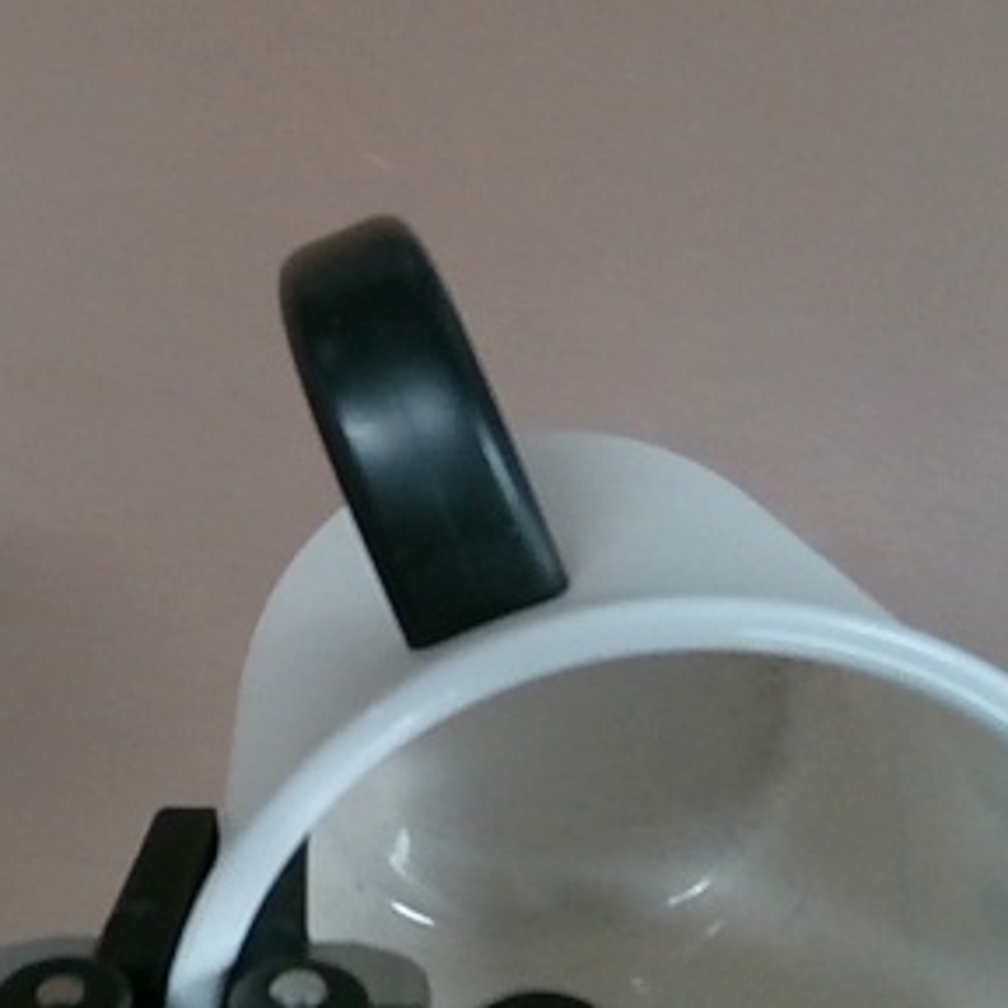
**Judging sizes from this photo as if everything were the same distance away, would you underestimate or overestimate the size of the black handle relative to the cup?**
Overestimate.

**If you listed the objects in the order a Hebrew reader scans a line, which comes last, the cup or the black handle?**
The black handle.

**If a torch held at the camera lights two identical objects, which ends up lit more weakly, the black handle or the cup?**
The cup.

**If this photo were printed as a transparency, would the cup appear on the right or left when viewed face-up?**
Right.

